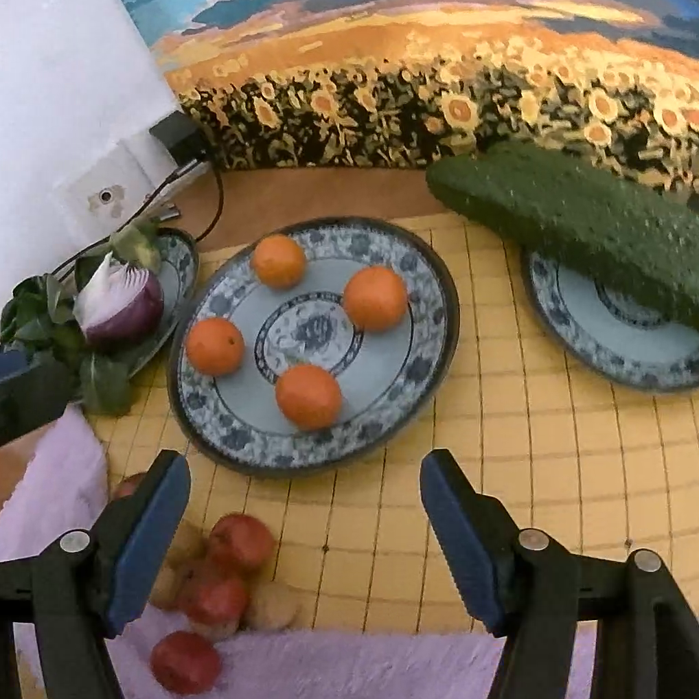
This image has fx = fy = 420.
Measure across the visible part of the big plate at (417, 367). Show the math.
True span ~ 17.6 cm
Edge pixels: (173, 412), (452, 280)
Span in the image = sqrt((452 - 173)**2 + (412 - 280)**2) = 309 px
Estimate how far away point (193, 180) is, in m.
0.448
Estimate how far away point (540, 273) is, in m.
0.213
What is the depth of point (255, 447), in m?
0.217
